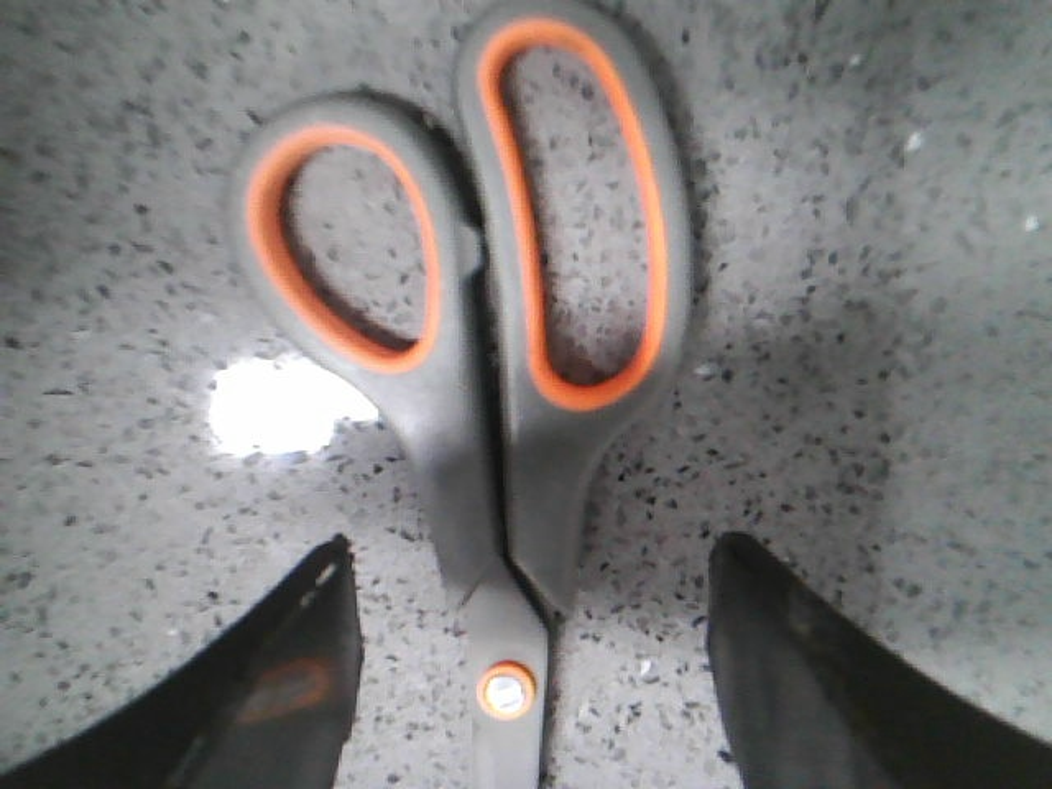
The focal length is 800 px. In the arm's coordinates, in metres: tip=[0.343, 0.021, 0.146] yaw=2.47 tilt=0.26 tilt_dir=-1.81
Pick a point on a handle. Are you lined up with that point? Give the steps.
Handle: at (561, 423)
Going straight down, the gripper lands at: (552, 536)
Error right in the picture ~ 0.002 m
Error up in the picture ~ 0.021 m
Picture right, in the arm's axes = (cos(yaw), sin(yaw)) = (cos(2.47), sin(2.47)) = (-0.783, 0.622)
Picture up, in the arm's axes = (-sin(yaw), cos(yaw)) = (-0.622, -0.783)
Move = error right * picture right + error up * picture up = 0.002 * (-0.783, 0.622) + 0.021 * (-0.622, -0.783) = (-0.015, -0.015) m
Goal = tip + move = (0.343, 0.021) + (-0.015, -0.015) = (0.328, 0.006) m
Length of the move = sqrt((-0.015)**2 + (-0.015)**2) = 0.021 m
Lined up (within 0.02 m)? 0.021 >= 0.02, so no
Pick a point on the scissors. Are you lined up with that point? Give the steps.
Scissors: at (502, 497)
Going straight down, the gripper lands at: (552, 536)
Error right in the picture ~ -0.009 m
Error up in the picture ~ 0.007 m
Picture right, in the arm's axes = (cos(yaw), sin(yaw)) = (cos(2.47), sin(2.47)) = (-0.783, 0.622)
Picture up, in the arm's axes = (-sin(yaw), cos(yaw)) = (-0.622, -0.783)
Move = error right * picture right + error up * picture up = -0.009 * (-0.783, 0.622) + 0.007 * (-0.622, -0.783) = (0.003, -0.011) m
Goal = tip + move = (0.343, 0.021) + (0.003, -0.011) = (0.346, 0.010) m
Length of the move = sqrt(0.003**2 + (-0.011)**2) = 0.011 m
Lined up (within 0.02 m)? 0.011 < 0.02, so yes
